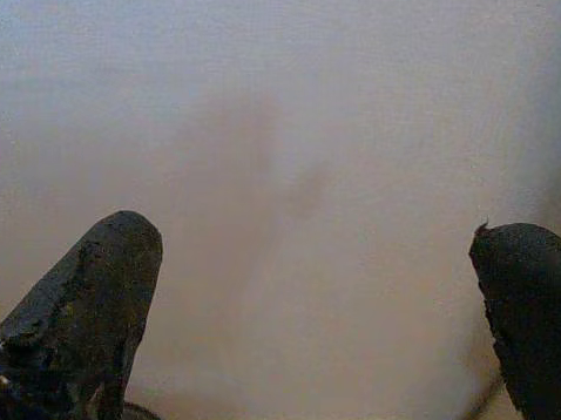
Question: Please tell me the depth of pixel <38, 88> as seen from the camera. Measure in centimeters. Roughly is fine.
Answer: 29 centimeters

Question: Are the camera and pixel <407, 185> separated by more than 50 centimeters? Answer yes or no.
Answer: no

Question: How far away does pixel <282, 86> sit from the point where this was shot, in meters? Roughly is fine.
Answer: 0.28 meters

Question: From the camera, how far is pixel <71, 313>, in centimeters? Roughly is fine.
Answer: 7 centimeters

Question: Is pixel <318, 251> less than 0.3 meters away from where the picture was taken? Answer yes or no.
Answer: no

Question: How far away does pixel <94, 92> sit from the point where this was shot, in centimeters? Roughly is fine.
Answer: 29 centimeters

